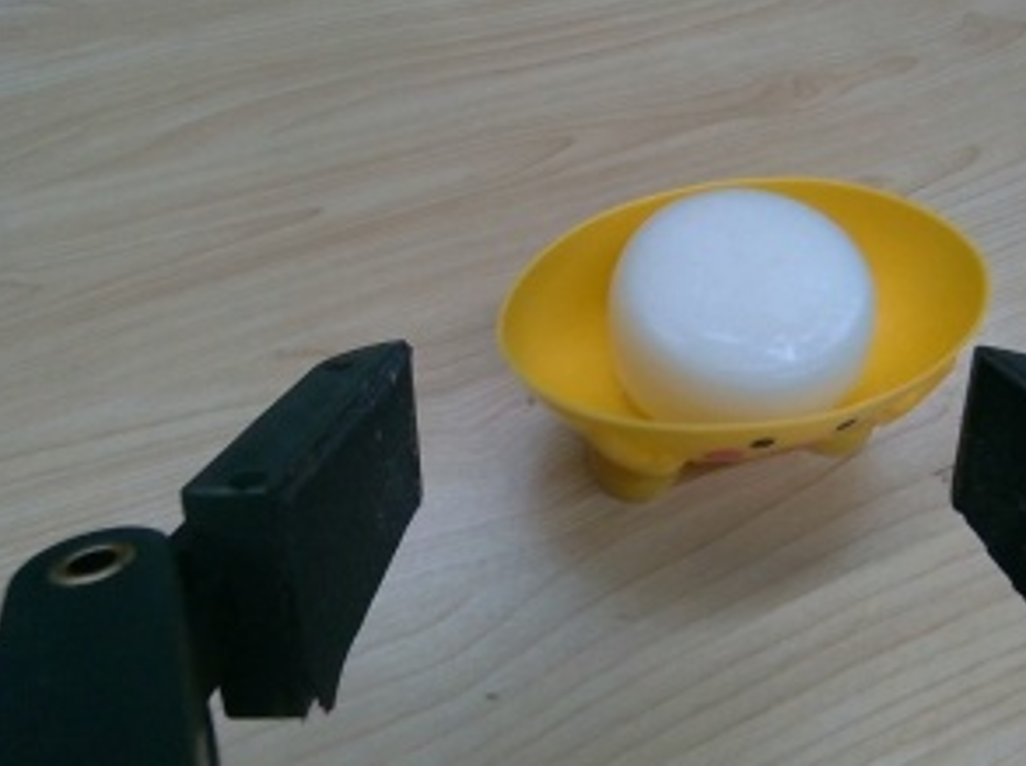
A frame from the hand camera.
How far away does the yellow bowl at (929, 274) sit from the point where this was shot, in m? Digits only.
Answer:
0.210
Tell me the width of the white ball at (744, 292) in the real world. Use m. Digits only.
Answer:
0.063
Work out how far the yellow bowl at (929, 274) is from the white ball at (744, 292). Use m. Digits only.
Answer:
0.064
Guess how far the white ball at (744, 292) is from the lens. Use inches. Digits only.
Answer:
7.1
